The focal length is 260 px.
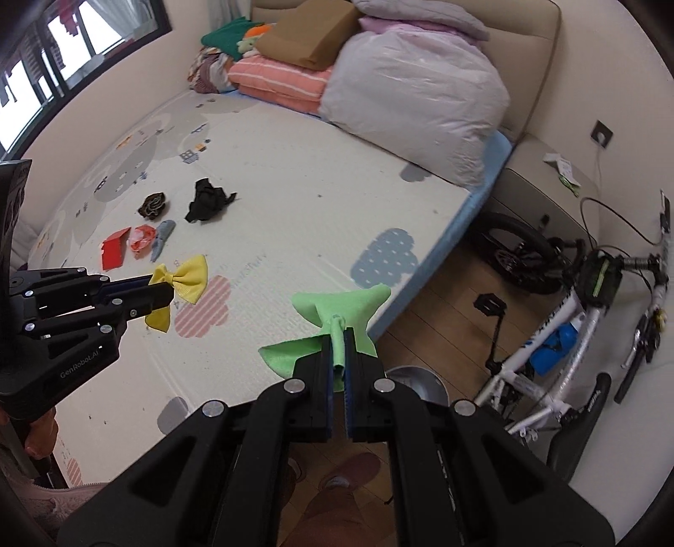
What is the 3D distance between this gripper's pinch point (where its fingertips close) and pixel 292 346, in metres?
0.024

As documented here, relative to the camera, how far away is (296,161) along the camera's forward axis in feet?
2.207

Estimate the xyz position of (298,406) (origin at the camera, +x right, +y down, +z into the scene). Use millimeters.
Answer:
(-12, 44, 75)

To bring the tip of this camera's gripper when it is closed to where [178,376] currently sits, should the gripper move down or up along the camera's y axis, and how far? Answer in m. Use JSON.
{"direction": "down", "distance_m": 0.179}

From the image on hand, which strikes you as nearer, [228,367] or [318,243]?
[228,367]

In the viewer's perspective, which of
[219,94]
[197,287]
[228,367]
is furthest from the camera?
[219,94]

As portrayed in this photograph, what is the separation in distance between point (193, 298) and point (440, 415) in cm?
15.9

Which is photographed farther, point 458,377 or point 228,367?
point 458,377

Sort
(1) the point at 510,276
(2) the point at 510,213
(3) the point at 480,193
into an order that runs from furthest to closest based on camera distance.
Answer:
1. (1) the point at 510,276
2. (2) the point at 510,213
3. (3) the point at 480,193

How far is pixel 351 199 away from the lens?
0.593m

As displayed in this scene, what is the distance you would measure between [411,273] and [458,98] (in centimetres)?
42.0

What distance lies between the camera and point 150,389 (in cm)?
40.9

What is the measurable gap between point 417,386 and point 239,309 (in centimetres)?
65.0

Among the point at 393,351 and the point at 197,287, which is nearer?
the point at 197,287

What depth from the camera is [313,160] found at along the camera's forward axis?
671 mm

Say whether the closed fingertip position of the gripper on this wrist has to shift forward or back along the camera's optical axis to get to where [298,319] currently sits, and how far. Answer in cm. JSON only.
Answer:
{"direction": "forward", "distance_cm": 34.0}

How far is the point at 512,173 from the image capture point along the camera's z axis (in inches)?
26.26

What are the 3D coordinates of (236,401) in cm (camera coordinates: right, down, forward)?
(-18.2, 23.8, 40.2)

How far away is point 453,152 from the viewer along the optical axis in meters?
0.527

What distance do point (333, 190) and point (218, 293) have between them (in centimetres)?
35.6

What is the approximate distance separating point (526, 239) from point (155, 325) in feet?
2.926

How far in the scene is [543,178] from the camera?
2.110ft

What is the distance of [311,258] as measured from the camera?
0.527 metres

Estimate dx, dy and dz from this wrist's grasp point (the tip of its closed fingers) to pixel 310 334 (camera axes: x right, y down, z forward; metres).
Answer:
(-0.048, 0.078, 0.326)

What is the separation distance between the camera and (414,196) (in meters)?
0.586

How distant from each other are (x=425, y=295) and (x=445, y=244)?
1.527 ft

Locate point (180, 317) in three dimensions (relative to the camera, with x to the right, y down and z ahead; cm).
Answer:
(-33.9, 10.1, 48.6)
